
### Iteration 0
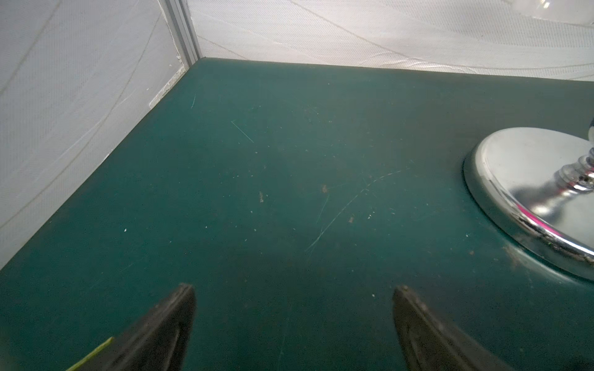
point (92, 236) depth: 17.6 centimeters
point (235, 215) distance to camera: 18.4 centimeters
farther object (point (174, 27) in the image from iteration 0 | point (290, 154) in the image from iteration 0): Point (174, 27) in the image from iteration 0
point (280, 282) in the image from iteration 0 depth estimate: 15.1 centimeters

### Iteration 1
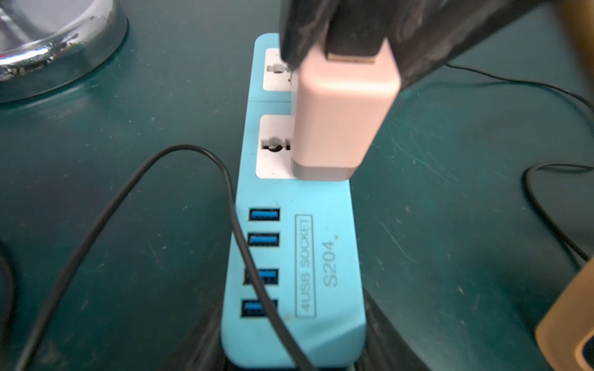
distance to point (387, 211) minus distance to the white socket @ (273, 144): 2.3 centimeters
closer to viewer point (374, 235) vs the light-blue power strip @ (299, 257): The light-blue power strip @ (299, 257)

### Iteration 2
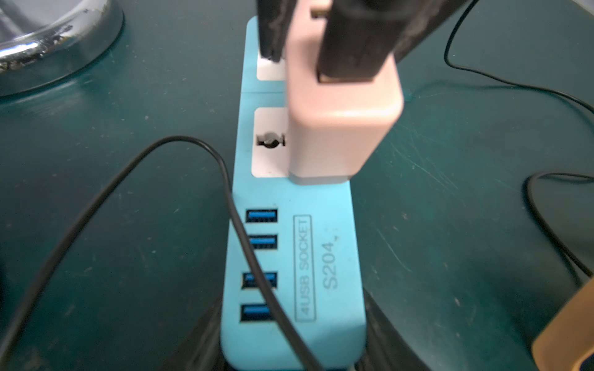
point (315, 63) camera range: 5.6 centimeters
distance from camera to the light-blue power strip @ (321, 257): 7.4 centimeters
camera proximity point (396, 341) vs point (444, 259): Point (396, 341)
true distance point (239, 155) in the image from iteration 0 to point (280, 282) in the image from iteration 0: 13.5 centimeters
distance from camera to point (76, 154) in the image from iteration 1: 11.7 centimeters

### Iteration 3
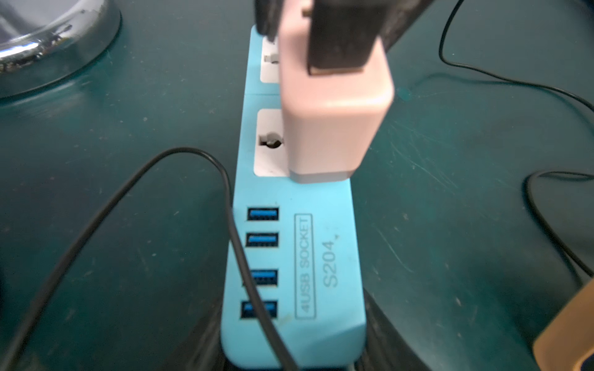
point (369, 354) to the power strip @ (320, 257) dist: 3.2 centimeters
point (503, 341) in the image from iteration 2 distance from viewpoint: 9.5 centimeters
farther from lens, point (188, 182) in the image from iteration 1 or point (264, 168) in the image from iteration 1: Point (188, 182) in the image from iteration 1
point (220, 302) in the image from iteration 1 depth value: 7.6 centimeters
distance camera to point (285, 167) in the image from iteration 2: 8.5 centimeters
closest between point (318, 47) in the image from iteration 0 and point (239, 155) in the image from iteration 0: Point (239, 155) in the image from iteration 0
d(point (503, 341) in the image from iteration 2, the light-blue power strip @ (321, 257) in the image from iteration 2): 9.9 centimeters
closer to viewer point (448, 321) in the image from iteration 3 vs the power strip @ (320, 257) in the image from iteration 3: The power strip @ (320, 257) in the image from iteration 3
